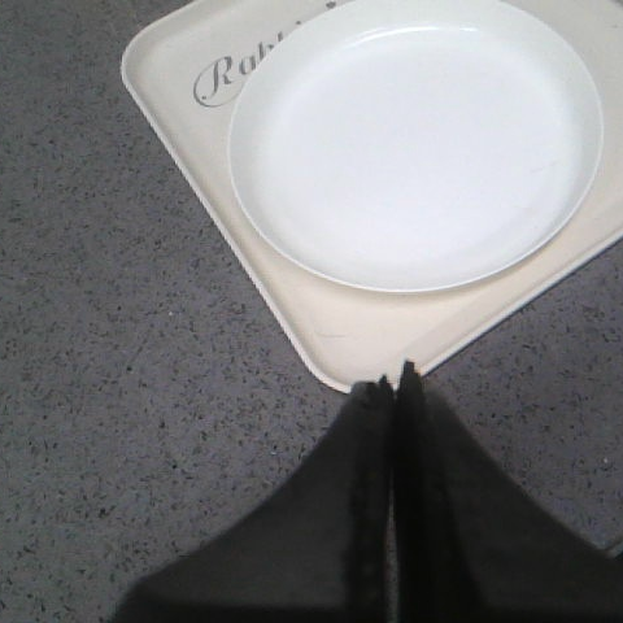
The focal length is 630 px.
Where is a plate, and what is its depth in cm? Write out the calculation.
Pixel: (415, 139)
Edges: (229, 146), (601, 146)
Span in pixels = 601 - 229 = 372 px
Actual span: about 18.4 cm
Distance from the camera = focal length * actual span / span in pixels = 630 * 18.4 / 372 = 31.2 cm
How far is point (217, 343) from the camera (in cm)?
29.7
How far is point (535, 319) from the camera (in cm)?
28.7
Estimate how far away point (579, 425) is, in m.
0.26
